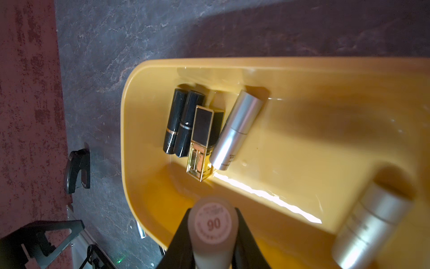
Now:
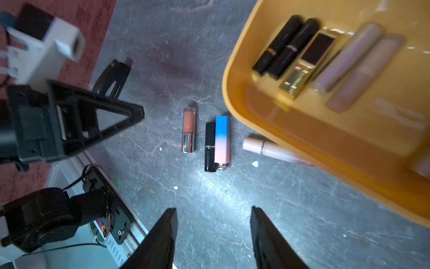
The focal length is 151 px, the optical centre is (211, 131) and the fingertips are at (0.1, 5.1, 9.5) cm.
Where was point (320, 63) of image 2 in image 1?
[212, 139]
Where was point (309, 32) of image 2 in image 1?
[193, 107]
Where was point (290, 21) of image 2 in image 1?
[175, 96]
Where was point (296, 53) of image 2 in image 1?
[190, 131]
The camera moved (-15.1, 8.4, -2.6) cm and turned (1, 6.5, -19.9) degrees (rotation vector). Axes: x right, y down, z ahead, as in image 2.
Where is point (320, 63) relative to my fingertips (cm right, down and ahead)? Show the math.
In image 1: (212, 139)
Lens distortion: small
With the camera's turn undone = (212, 139) rotated by (-1, -6.5, 19.9) degrees = (192, 139)
Disparity in x = 192 - 320 = -128 px
Pixels from centre = 192 - 211 = -19 px
Depth = (focal length × move right - pixels from centre × move ahead) / disparity = (151 × (-15.1) - (-19) × (-2.6)) / (-128) = (-2280.1 - 49.4) / (-128) = -2329.5 / (-128) = 18.2 cm
Right of the camera ≈ 13.1 cm
Down from the camera ≈ -7.6 cm
From the fingertips = (right, down, depth) - fingertips = (13.1, -7.6, 18.2) - (0.1, 5.1, 9.5) = (13.0, -12.7, 8.7) cm
Would closing now pinch that exact spot? no
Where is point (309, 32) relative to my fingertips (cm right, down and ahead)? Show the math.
In image 1: (193, 107)
Lens distortion: small
With the camera's turn undone = (193, 107) rotated by (-1, -6.5, 19.9) degrees = (185, 102)
Disparity in x = 185 - 309 = -124 px
Pixels from centre = 185 - 211 = -26 px
Depth = (focal length × move right - pixels from centre × move ahead) / disparity = (151 × (-15.1) - (-26) × (-2.6)) / (-124) = (-2280.1 - 67.6) / (-124) = -2347.7 / (-124) = 18.9 cm
Right of the camera ≈ 12.2 cm
Down from the camera ≈ -11.5 cm
From the fingertips = (right, down, depth) - fingertips = (12.2, -11.5, 18.9) - (0.1, 5.1, 9.5) = (12.1, -16.6, 9.4) cm
Would closing now pinch that exact spot? no
